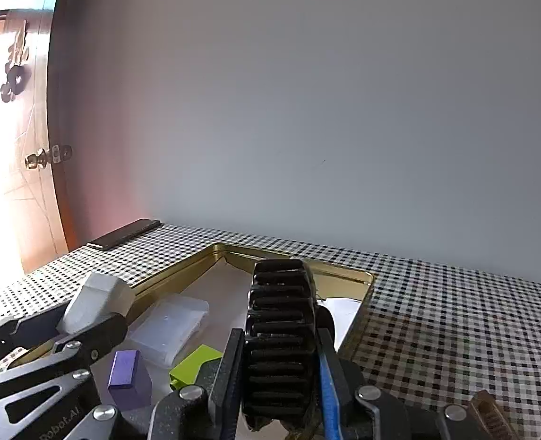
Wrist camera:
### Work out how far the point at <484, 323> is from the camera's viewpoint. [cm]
approx. 24.1 centimeters

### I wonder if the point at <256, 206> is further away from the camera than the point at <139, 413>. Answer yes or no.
yes

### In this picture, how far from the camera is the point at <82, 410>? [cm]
approx. 7.5 centimeters

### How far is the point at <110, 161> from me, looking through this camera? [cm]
approx. 68.7 centimeters

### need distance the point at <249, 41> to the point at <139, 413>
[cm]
approx. 52.7 centimeters

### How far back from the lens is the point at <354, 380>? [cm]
approx. 7.6 centimeters

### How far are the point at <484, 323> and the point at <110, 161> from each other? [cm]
approx. 84.8 centimeters

